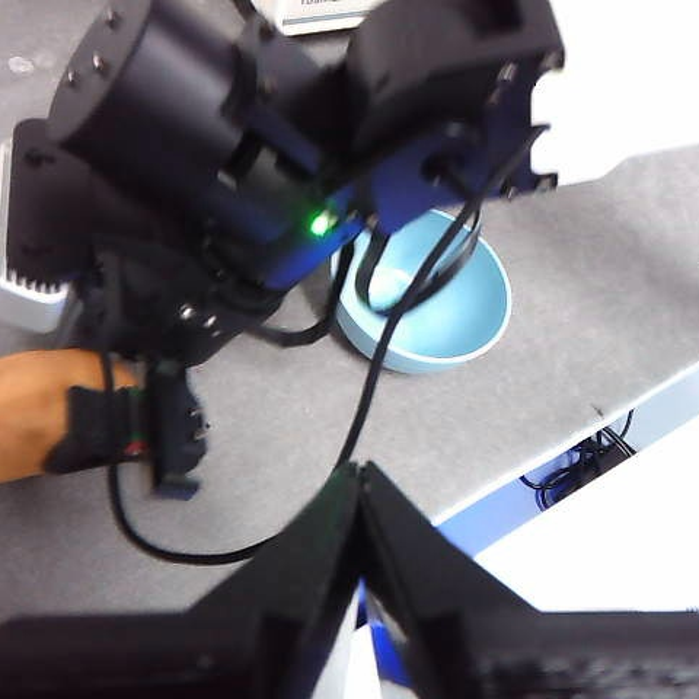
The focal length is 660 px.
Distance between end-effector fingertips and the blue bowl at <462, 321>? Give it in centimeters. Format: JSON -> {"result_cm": 33.5}
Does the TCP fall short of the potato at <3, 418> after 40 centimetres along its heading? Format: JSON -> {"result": false}
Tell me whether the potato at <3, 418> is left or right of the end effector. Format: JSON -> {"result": "left"}
